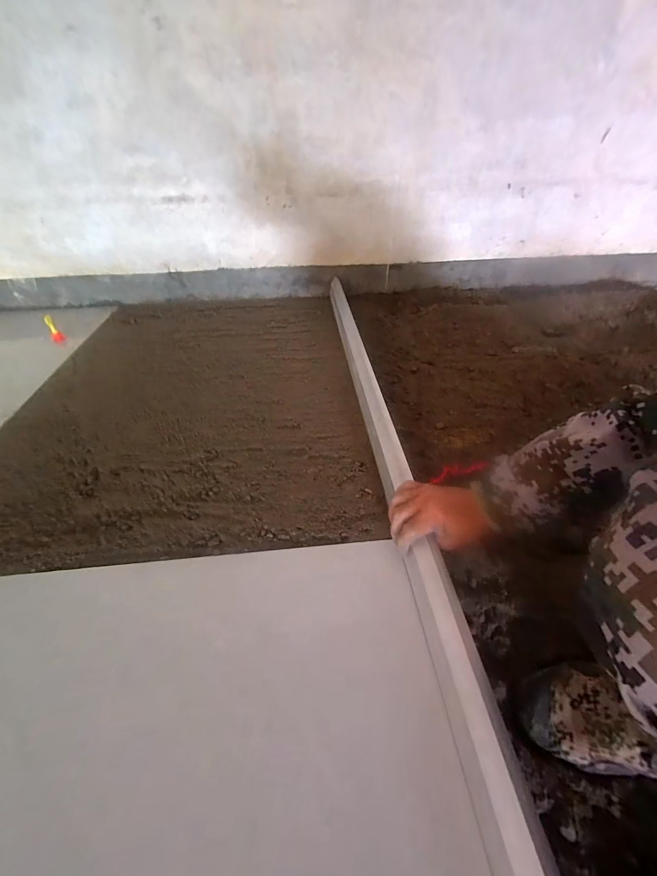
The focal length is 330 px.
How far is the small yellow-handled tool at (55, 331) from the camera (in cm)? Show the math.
Opposite edges: (43, 316), (64, 343)
True size across the line of sight: about 11.2 cm
Apparent size = sqrt((64 - 43)^2 + (343 - 316)^2) = 34 px
Depth = focal length * true size / apparent size = 330 * 11.2 / 34 = 108.7 cm
